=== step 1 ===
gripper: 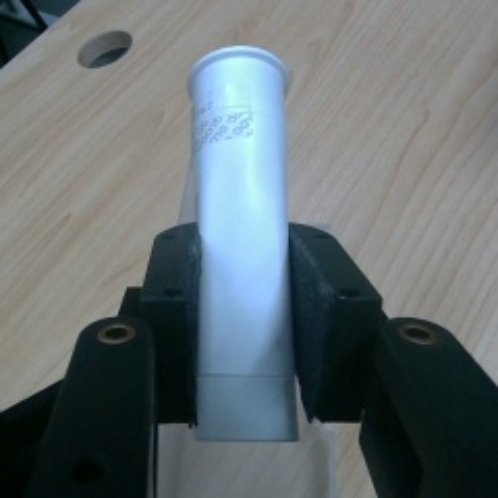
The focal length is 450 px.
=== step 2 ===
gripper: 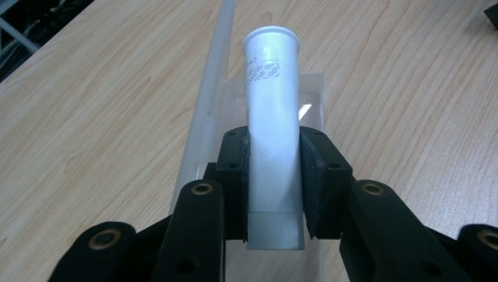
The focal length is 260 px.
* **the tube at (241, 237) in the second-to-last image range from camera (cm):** 10
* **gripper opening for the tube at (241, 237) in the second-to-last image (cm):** 2
